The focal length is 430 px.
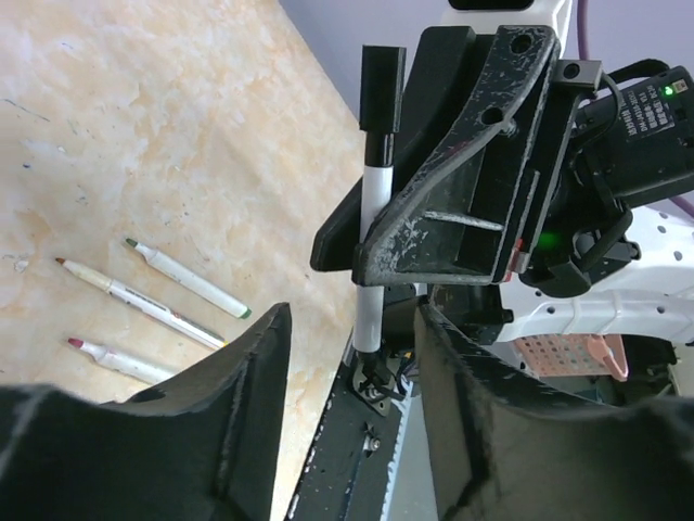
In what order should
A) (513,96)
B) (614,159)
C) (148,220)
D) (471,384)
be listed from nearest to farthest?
(471,384)
(513,96)
(614,159)
(148,220)

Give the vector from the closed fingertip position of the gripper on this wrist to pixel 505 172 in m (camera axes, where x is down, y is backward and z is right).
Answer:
(-0.055, -0.021, 0.061)

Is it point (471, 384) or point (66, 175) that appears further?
point (66, 175)

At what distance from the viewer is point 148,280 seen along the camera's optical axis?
303 mm

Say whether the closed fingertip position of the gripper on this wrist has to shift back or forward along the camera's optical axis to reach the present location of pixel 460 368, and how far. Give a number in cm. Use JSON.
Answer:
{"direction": "back", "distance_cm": 6.0}

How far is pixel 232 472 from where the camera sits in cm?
7.6

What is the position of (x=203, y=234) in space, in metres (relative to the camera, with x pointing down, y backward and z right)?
(-0.022, -0.352, -0.124)

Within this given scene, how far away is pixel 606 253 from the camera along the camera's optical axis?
0.942 ft

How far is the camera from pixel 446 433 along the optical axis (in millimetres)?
98

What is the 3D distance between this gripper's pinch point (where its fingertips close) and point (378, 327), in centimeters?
1.0

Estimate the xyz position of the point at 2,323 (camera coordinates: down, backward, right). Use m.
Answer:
(0.035, -0.230, -0.192)

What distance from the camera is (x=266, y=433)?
4.08 inches

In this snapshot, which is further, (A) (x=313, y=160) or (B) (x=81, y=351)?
(A) (x=313, y=160)

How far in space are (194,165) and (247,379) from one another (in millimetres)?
317

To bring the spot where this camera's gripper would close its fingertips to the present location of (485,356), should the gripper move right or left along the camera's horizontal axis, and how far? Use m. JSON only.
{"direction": "right", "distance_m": 0.029}

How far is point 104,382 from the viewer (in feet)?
0.863

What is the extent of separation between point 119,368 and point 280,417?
7.61 inches

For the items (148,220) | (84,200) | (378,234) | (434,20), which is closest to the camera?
(378,234)

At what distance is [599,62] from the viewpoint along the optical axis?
6.39 inches

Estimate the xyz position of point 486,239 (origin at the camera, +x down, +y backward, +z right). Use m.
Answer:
(-0.009, -0.175, 0.055)

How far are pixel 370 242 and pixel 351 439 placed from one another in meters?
0.351

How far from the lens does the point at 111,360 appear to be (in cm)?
26.2

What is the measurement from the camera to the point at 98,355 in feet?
0.852

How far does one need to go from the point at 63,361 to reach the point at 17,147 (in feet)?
0.443

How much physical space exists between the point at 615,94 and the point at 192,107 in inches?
12.87

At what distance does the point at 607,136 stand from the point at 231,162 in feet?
1.004

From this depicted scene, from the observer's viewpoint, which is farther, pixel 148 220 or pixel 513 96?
pixel 148 220
